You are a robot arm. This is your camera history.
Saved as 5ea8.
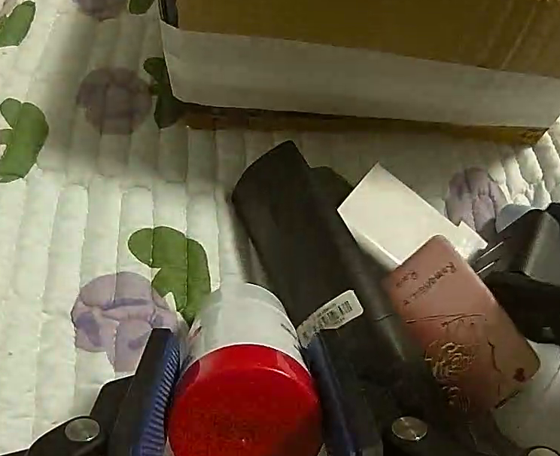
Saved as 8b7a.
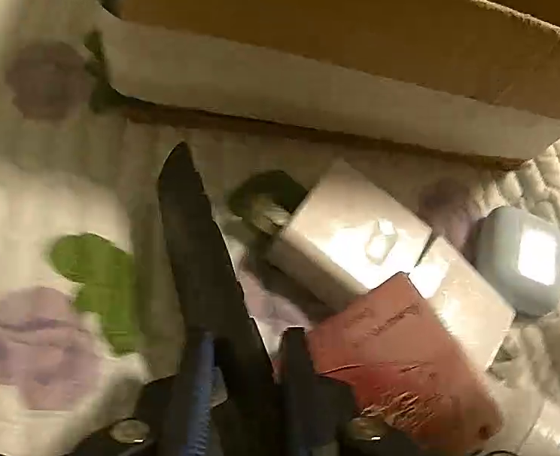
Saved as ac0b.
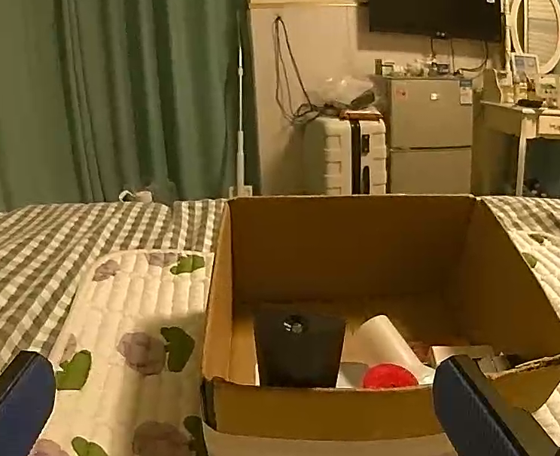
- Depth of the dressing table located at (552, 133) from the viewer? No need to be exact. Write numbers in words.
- One hundred eighty-two centimetres.
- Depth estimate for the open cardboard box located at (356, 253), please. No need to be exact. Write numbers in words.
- Forty centimetres.
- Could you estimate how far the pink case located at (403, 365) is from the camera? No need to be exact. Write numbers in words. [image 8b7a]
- Fourteen centimetres.
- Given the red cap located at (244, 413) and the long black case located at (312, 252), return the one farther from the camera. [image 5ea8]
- The long black case.
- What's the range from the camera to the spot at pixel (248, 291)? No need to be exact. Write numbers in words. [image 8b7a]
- Seventeen centimetres.
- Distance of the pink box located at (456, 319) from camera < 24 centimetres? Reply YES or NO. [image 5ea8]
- YES.
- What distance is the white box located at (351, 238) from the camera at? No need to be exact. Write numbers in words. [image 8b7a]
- Seventeen centimetres.
